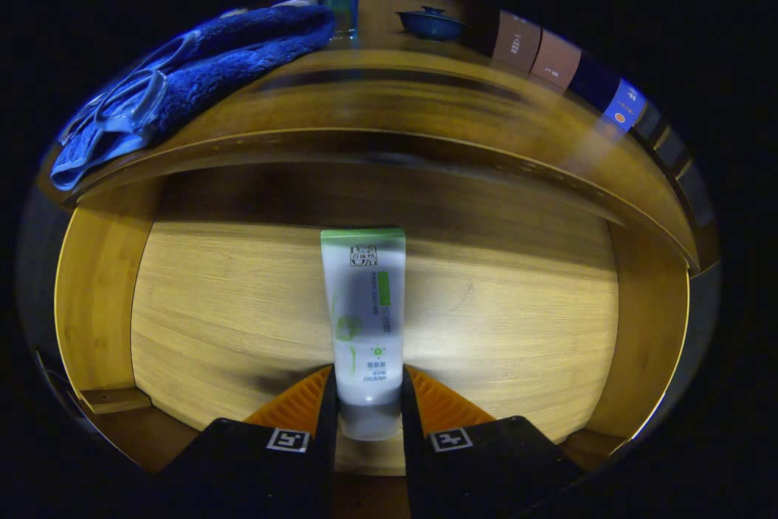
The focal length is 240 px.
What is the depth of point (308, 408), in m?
0.093
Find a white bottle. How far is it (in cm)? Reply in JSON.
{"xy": [361, 252], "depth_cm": 12.3}
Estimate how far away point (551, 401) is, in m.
0.132
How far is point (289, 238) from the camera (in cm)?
15.8
